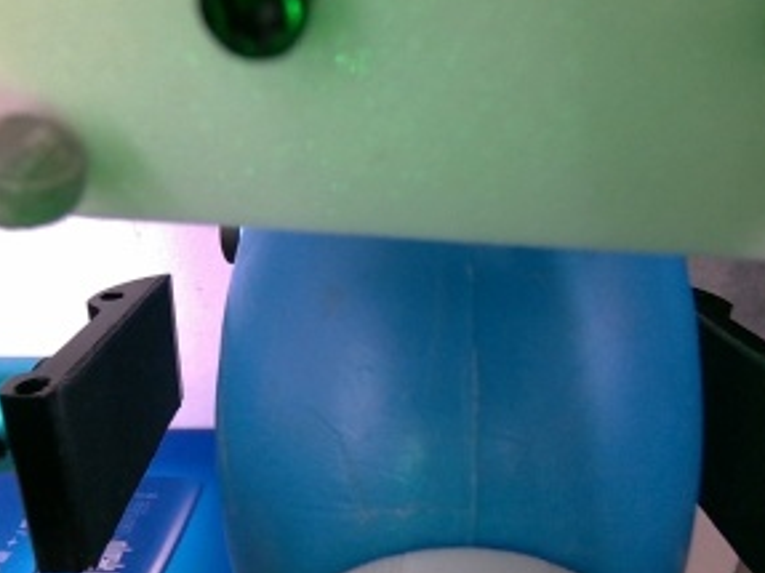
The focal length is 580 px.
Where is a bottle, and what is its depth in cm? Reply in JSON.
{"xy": [462, 430], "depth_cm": 6.0}
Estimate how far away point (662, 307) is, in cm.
6.6
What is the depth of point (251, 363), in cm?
6.5
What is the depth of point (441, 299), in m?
0.061
